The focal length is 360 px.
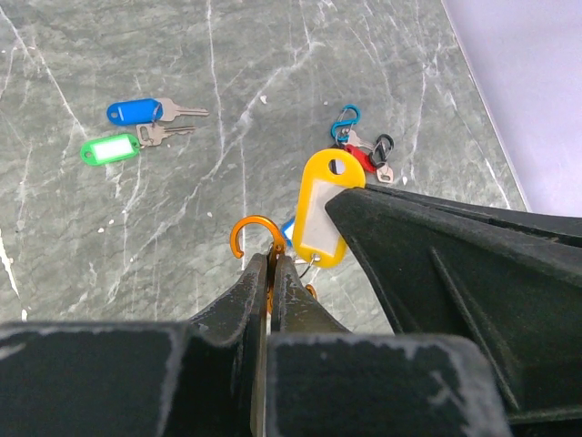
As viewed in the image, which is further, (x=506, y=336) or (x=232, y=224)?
(x=232, y=224)

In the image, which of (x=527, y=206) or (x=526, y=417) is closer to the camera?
(x=526, y=417)

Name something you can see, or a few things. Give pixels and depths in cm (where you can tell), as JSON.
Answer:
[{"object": "green plastic tag", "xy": [110, 150], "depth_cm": 31.3}, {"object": "yellow plastic key tag", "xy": [318, 214], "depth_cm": 13.3}, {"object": "blue plastic tag", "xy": [137, 111], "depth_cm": 32.5}, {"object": "orange hook-shaped metal keyring", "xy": [247, 221]}]

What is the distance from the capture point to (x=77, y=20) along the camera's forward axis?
326 millimetres

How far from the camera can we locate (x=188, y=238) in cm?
32.7

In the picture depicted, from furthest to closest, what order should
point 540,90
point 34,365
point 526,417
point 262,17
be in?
1. point 540,90
2. point 262,17
3. point 526,417
4. point 34,365

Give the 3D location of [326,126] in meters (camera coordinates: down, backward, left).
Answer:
(-0.108, -0.408, -0.041)

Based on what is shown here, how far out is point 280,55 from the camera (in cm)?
40.3

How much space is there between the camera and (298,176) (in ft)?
1.255

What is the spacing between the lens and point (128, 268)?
0.995 feet

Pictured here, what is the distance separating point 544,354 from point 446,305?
0.088 feet

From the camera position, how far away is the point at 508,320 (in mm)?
94

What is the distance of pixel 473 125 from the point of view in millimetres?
506

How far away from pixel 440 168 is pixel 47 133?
435 millimetres

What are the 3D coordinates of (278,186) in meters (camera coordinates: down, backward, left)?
(-0.036, -0.371, 0.012)

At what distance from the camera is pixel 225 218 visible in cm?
34.3

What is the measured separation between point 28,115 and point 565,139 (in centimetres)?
64.0

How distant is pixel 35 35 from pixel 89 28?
0.044 meters
